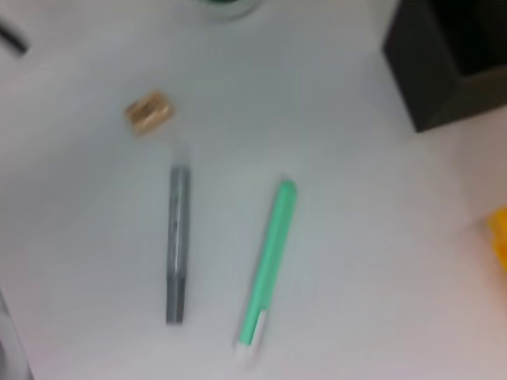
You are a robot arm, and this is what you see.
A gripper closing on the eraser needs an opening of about 24 mm.
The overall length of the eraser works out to 34 mm.
